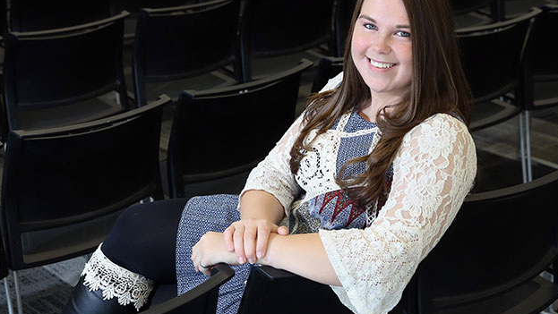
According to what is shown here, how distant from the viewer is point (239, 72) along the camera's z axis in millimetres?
4526

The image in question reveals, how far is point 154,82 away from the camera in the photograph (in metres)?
4.29

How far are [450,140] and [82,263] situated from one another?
2075mm

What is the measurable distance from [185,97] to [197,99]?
44 mm

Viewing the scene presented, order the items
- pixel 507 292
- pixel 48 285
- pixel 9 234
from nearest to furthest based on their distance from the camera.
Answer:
pixel 507 292 → pixel 9 234 → pixel 48 285

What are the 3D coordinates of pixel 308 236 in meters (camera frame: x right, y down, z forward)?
(0.07, 0.18, 2.08)

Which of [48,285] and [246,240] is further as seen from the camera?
[48,285]

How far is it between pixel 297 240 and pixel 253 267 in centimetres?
18

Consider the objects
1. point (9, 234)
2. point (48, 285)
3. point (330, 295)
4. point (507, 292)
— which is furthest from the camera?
point (48, 285)

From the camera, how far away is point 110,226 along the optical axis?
3.12 metres

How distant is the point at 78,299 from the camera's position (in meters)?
2.40

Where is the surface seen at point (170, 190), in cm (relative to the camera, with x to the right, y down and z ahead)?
(-39, 12, 327)

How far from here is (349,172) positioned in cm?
231

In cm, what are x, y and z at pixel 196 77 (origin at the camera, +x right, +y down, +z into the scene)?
(-40, -39, 449)

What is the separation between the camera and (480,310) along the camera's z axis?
246 cm

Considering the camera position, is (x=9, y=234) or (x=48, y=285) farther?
(x=48, y=285)

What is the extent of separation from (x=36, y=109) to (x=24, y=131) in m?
1.35

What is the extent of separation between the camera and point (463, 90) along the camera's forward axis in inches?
89.8

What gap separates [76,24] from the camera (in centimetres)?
511

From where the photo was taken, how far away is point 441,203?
6.75 ft

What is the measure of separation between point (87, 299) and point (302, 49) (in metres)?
2.55

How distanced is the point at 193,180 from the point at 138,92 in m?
1.06

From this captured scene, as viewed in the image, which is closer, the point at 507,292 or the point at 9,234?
the point at 507,292
